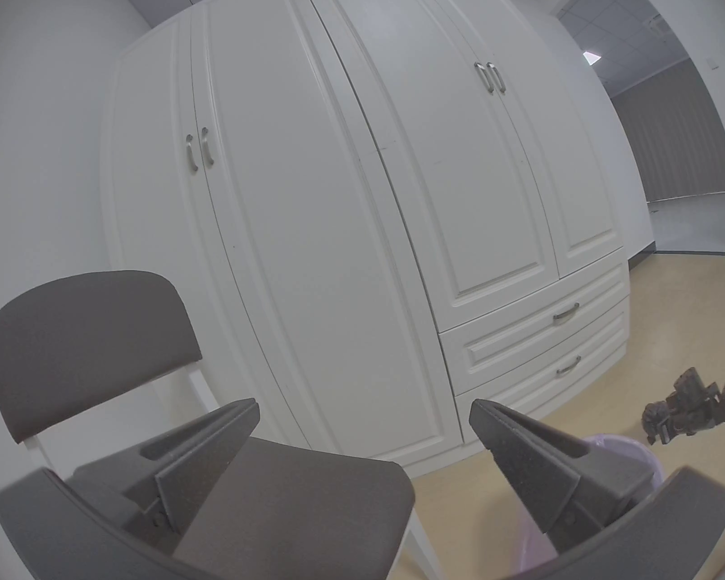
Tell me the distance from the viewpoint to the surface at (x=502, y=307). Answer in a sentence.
I'd estimate 53 cm.

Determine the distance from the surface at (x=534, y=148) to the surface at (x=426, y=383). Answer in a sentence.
That's roughly 70 cm.

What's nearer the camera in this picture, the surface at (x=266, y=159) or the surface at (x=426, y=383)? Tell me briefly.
The surface at (x=266, y=159).

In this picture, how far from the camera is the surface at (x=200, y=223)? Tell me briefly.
Roughly 47 cm.

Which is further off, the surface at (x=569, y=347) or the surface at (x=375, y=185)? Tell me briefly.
Farther: the surface at (x=569, y=347)

